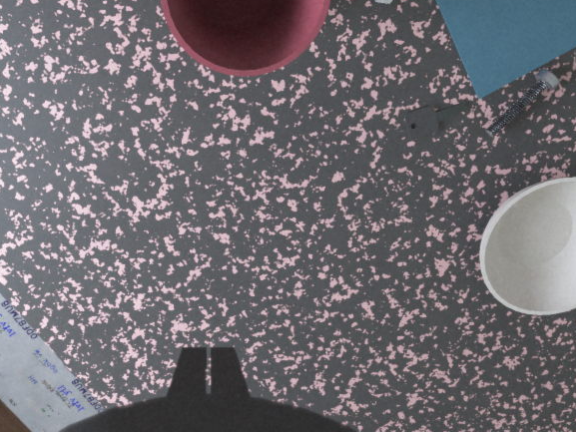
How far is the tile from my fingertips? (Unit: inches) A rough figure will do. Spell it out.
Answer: fourteen inches
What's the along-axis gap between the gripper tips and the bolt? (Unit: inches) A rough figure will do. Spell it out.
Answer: eleven inches
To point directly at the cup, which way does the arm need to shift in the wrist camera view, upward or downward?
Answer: up
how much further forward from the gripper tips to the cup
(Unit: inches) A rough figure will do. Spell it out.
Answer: eleven inches
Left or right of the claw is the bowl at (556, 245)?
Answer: right
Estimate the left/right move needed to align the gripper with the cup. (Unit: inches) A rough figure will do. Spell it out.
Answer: right one inch
